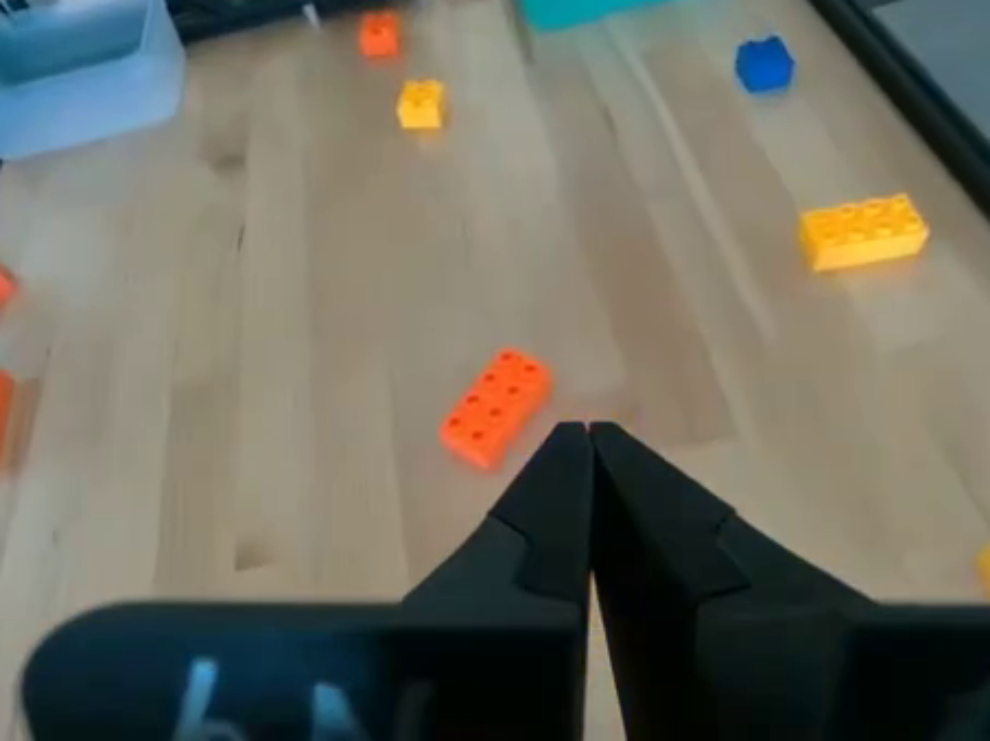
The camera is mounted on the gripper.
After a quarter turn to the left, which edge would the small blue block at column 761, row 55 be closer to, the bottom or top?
top
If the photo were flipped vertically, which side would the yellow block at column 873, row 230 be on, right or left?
right
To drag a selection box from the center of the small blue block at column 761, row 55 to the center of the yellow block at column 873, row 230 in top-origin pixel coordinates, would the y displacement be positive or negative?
positive
